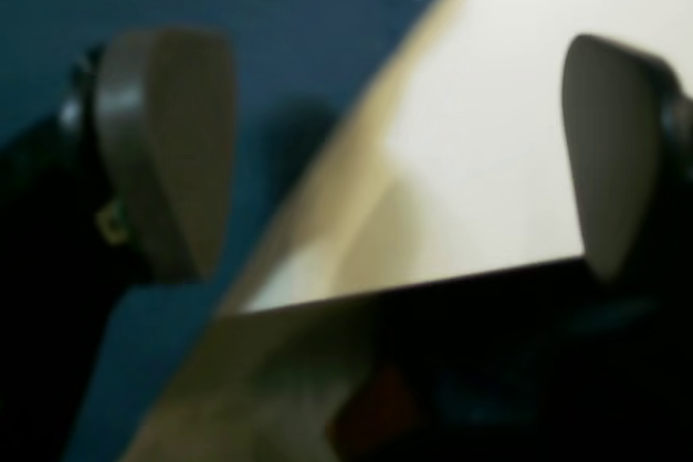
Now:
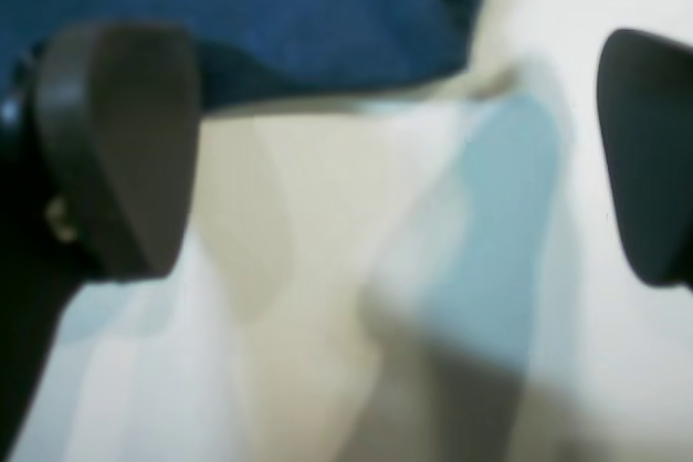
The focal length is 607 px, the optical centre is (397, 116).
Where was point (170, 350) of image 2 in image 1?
out of view
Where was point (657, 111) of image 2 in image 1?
on the gripper
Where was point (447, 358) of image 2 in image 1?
out of view
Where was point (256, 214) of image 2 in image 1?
out of view
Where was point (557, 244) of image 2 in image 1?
out of view
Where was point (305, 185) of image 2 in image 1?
out of view
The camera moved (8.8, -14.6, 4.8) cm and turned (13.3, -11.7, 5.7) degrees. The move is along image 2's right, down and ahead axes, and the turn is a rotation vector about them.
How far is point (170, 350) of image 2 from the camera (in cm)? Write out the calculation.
In image 1: out of view, so can't triangulate
Depth by eye ≈ 12.1 cm
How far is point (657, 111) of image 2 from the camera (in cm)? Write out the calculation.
In image 1: it moves with the camera, so can't triangulate
Depth by eye ≈ 7.7 cm
